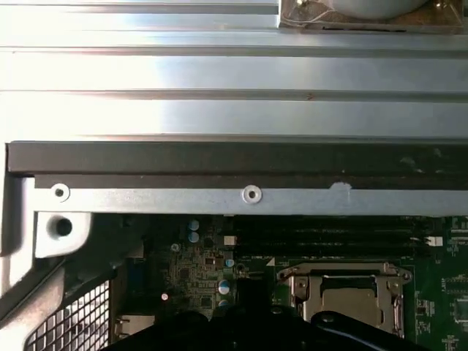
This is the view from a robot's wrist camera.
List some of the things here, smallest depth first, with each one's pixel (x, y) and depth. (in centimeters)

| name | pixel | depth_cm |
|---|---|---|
| silver CPU socket | [370, 293] | 21.3 |
| black RAM slot | [317, 250] | 21.9 |
| green motherboard | [188, 263] | 22.0 |
| black RAM slot | [307, 235] | 22.0 |
| black RAM slot | [256, 222] | 22.0 |

